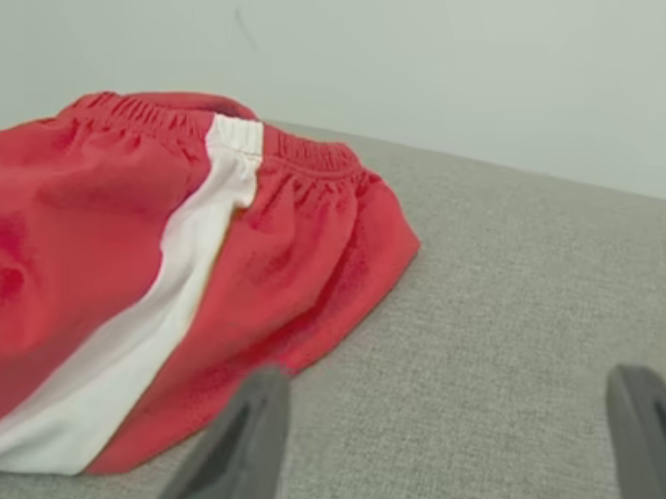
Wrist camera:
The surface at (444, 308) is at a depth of 33 cm.
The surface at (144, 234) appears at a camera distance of 27 cm.
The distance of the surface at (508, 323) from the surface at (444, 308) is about 3 cm.
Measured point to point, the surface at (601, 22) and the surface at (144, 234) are 48 cm apart.
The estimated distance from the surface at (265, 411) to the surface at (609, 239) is 35 cm.
